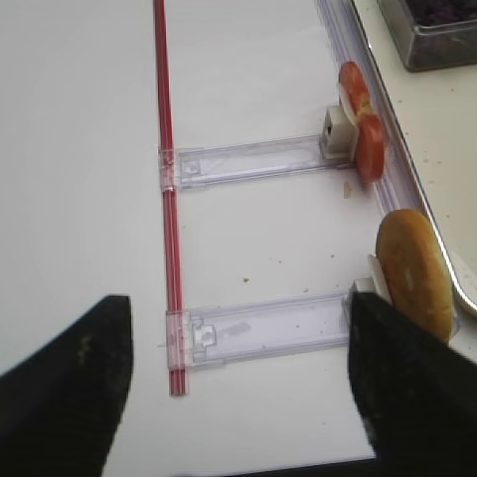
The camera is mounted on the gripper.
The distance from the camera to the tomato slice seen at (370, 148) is 0.335 m.
